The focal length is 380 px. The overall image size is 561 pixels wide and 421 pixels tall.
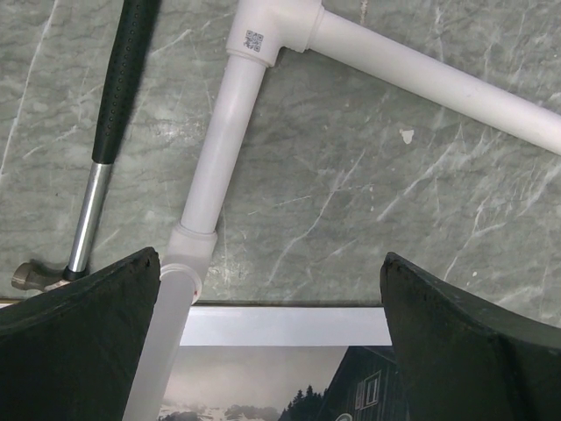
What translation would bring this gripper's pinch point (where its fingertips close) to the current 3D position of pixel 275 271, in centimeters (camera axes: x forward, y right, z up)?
(16.1, 0.0, -3.1)

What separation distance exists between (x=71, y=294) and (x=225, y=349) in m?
0.246

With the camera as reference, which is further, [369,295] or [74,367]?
[369,295]

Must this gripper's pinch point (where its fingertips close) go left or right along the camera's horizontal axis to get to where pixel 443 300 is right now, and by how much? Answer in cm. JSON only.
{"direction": "right", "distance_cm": 4.5}

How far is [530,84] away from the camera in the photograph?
0.283 m

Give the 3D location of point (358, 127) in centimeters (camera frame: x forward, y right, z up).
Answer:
(28.4, 5.8, 6.2)

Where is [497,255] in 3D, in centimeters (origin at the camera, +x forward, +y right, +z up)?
(31.9, 18.5, -3.9)

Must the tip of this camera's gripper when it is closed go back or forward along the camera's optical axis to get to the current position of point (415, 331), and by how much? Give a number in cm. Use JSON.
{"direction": "back", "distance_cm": 4.0}

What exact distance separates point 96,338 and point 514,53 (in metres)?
0.321

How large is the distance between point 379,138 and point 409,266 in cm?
18.3

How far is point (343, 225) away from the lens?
0.995 ft

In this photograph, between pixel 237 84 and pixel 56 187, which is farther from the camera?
pixel 56 187

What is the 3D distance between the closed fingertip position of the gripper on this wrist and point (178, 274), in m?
0.139

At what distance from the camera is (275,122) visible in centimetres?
27.9

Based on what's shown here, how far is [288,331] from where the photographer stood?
0.321 m

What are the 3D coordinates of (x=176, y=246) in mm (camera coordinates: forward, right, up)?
(273, -75, -26)

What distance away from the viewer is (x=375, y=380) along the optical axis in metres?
0.338

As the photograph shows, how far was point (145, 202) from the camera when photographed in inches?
11.38

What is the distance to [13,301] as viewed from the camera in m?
0.300

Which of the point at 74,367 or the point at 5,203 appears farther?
the point at 5,203

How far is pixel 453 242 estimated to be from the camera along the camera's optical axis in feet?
1.027

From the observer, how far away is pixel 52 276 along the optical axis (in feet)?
0.952

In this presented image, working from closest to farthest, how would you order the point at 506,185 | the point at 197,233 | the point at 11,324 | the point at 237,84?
1. the point at 11,324
2. the point at 237,84
3. the point at 197,233
4. the point at 506,185

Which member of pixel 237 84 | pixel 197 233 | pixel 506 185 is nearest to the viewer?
pixel 237 84

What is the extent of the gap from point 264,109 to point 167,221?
113 mm

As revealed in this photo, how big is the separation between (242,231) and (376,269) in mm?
116

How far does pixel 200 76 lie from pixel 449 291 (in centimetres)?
22.7
